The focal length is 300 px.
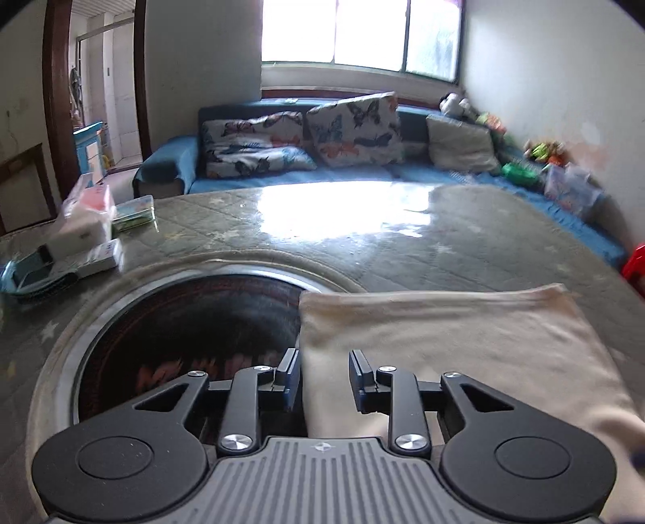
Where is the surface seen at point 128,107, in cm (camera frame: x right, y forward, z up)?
(-263.2, 285.5, 236.3)

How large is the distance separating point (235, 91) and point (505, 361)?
6.652 feet

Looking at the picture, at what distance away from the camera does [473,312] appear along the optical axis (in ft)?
0.781

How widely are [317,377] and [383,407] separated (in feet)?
0.308

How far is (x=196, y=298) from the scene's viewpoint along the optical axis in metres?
0.251

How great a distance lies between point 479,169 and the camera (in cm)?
181.1

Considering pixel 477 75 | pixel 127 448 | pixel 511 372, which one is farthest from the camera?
pixel 477 75

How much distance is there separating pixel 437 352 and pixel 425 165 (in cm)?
194.2

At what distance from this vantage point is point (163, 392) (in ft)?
0.259

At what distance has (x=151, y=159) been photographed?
3.528ft

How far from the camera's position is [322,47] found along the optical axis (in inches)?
80.65

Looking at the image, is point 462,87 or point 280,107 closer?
point 280,107

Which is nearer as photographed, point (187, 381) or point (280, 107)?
point (187, 381)

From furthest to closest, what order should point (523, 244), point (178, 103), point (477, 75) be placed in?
point (477, 75), point (178, 103), point (523, 244)

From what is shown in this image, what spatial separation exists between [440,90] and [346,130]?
157.3 cm

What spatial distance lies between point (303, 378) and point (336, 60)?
2.862m

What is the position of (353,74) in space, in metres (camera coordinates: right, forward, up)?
(0.259, 2.152, 1.837)

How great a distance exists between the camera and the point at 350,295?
0.249 meters

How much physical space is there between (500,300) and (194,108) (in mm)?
2005

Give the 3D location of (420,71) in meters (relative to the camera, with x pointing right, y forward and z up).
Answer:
(0.970, 2.326, 2.116)

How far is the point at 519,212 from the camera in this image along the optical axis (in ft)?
1.524

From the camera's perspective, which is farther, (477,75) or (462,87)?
(462,87)

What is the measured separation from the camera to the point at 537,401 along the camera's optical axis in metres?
0.164
